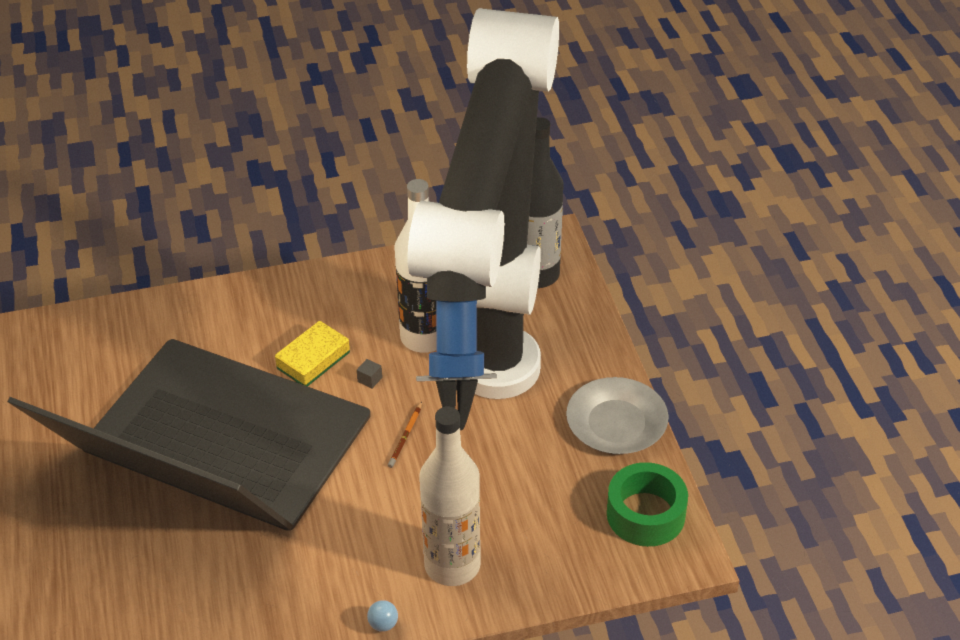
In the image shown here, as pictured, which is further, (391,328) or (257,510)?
(391,328)

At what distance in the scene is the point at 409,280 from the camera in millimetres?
2253

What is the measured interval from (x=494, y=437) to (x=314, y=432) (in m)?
0.261

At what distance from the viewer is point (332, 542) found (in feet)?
6.906

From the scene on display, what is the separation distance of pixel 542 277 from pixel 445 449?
0.611 meters

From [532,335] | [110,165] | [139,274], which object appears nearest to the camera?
[532,335]

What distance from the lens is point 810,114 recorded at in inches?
147.25

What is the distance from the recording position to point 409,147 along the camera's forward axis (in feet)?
12.014

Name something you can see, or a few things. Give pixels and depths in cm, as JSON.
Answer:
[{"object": "laptop", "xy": [221, 432], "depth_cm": 223.0}, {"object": "sponge", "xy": [312, 353], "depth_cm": 231.4}]

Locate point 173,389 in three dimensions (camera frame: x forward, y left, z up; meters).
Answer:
(2.290, 0.456, -0.103)

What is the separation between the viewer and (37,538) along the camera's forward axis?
6.934 feet

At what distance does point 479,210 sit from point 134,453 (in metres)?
0.545

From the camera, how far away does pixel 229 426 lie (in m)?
2.238

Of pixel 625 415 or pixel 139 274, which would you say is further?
pixel 139 274

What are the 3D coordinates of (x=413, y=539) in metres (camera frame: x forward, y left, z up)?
(2.108, 0.091, -0.301)

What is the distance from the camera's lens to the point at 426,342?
2.341 meters

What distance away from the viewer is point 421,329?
232.0 cm

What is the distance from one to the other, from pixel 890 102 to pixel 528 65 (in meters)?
2.016
